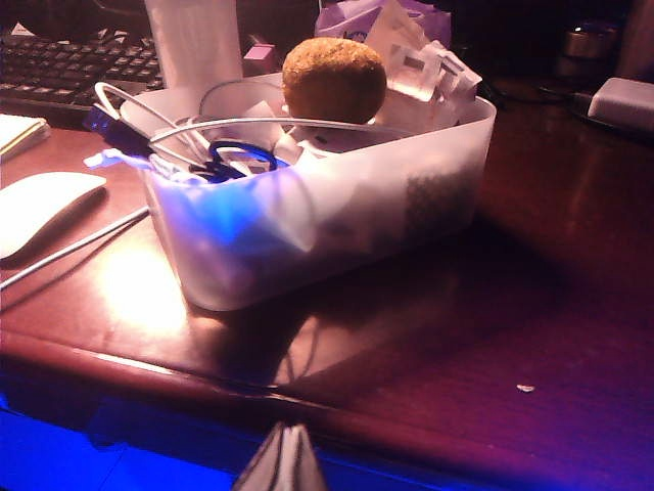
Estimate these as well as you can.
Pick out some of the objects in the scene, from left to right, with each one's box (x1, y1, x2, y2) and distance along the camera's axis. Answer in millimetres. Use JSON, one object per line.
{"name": "black keyboard", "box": [0, 36, 164, 129], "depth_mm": 513}
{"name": "white computer mouse", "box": [0, 172, 106, 259], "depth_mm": 340}
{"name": "notepad", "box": [0, 114, 50, 162], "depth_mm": 439}
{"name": "white cable", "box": [0, 207, 149, 291], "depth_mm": 347}
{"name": "white cable", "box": [95, 82, 209, 164], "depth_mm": 283}
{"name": "translucent plastic bin", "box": [139, 88, 496, 310], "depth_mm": 246}
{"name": "white cable", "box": [150, 117, 412, 144], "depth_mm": 263}
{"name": "brown fuzzy toy", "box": [282, 38, 386, 124], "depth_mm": 294}
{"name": "purple bag", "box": [315, 0, 451, 48], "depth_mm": 530}
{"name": "black cable", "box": [479, 80, 654, 145], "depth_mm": 522}
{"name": "white plastic adapter", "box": [588, 78, 654, 133], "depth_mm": 479}

